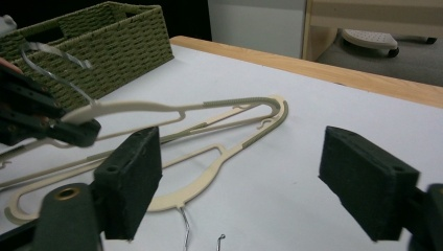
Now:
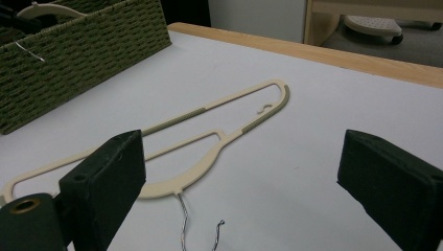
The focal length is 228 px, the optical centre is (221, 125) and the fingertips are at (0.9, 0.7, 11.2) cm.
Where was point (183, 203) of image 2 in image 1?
[185, 217]
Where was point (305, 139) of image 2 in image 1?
[303, 154]
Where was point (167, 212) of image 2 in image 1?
[170, 226]
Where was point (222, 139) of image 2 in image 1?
[222, 154]
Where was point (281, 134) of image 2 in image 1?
[280, 149]
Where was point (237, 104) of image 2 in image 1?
[237, 119]
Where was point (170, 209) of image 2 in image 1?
[173, 223]
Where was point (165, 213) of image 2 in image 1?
[168, 227]
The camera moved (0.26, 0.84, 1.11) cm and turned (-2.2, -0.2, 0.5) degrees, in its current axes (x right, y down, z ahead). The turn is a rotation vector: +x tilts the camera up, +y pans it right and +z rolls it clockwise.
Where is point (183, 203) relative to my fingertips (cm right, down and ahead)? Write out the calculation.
Match in image 1: (185, 217)
Lens distortion: small
Corrected for the turn = (185, 217) rotated by (2.2, 0.2, -0.5) degrees = (187, 207)
Disparity in x = 187 - 183 = 4 px, too small to triangulate
Depth ~ 23.3 cm
Right of the camera ~ -3.8 cm
Down from the camera ~ 8.1 cm
Offset = (right, down, depth) - fingertips = (-3.8, 8.1, 23.3) - (0.9, 0.7, 11.2) = (-4.7, 7.4, 12.1) cm
If I closed now, would that point be between the fingertips? no
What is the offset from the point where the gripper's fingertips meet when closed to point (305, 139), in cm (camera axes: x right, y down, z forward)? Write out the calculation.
Match in image 1: (303, 154)
Lens distortion: small
Corrected for the turn = (303, 154) rotated by (2.2, 0.2, -0.5) degrees = (304, 144)
Disparity in y = 144 - 139 = 5 px, too small to triangulate
Depth ~ 27.2 cm
Right of the camera = (x - centre x) * depth / focal length = (305 - 221) * 27.2 / 228 = 10.0 cm
Down from the camera = (y - centre y) * depth / focal length = (139 - 125) * 27.2 / 228 = 1.7 cm
Offset = (right, down, depth) - fingertips = (10.0, 1.7, 27.2) - (0.9, 0.7, 11.2) = (9.1, 1.0, 16.0) cm
If I closed now, would that point be between the fingertips? no
